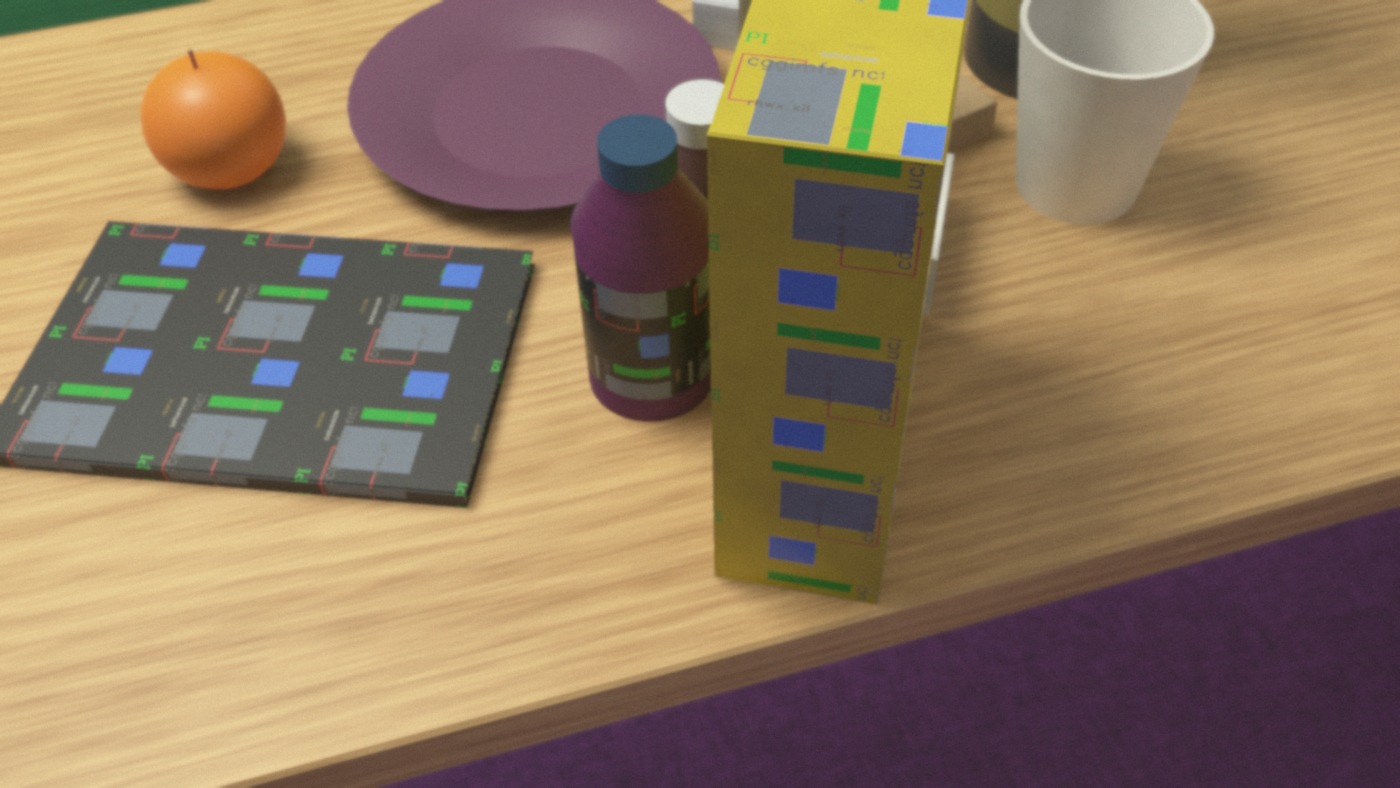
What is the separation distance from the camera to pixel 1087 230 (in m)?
0.670

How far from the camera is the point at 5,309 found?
647 millimetres

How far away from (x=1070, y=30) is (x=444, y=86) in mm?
326

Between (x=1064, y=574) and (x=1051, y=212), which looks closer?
(x=1064, y=574)

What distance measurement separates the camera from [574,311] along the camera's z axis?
64.0cm

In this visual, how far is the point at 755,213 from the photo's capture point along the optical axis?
39.6 cm

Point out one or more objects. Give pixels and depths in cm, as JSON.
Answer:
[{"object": "cube", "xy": [717, 22], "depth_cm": 75.7}, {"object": "box", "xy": [822, 278], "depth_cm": 40.9}]

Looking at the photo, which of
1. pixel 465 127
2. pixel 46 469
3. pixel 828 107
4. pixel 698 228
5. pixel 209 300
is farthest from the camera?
pixel 465 127

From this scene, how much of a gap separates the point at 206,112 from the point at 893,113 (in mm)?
399

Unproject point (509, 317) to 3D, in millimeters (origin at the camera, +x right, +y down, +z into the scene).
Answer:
(-86, -35, 625)

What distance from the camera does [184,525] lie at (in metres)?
0.565

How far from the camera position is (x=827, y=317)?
0.421m

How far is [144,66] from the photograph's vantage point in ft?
2.525

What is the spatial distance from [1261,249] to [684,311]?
0.296 meters

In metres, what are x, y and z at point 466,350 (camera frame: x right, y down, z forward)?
(-0.103, -0.019, 0.613)

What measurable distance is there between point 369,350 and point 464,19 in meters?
0.245

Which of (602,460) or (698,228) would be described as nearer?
(698,228)

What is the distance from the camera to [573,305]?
643 millimetres
